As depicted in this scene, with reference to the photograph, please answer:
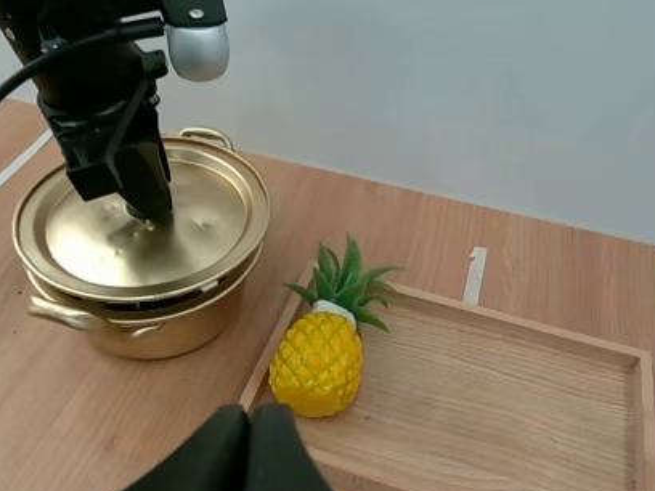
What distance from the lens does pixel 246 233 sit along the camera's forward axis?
419 millimetres

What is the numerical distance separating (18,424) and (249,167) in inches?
9.27

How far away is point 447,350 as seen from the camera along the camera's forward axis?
451mm

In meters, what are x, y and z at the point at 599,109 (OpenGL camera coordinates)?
(0.215, 0.107, -0.493)

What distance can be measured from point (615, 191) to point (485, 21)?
188 millimetres

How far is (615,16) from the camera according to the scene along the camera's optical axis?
1.458 feet

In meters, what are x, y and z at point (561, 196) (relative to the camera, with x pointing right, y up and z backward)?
(0.208, 0.044, -0.555)

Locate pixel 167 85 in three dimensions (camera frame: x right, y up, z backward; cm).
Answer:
(-15.5, 15.5, -60.9)

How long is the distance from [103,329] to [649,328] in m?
0.40

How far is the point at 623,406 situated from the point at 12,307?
1.492 ft

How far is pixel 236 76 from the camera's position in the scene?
22.72 inches

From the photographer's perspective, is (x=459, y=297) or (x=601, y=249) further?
(x=601, y=249)

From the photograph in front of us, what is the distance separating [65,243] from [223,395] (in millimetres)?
147

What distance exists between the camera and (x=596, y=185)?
0.54 m

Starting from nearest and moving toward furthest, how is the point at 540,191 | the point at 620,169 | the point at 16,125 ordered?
the point at 620,169
the point at 540,191
the point at 16,125

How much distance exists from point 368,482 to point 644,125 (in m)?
0.35

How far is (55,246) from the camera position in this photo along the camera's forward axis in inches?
15.89

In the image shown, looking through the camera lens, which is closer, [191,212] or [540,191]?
[191,212]

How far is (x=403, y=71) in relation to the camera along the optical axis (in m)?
0.52

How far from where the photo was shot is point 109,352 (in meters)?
0.44

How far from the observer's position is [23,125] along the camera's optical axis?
0.65 meters

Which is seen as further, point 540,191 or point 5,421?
point 540,191

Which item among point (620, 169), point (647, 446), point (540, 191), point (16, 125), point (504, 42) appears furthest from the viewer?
point (16, 125)
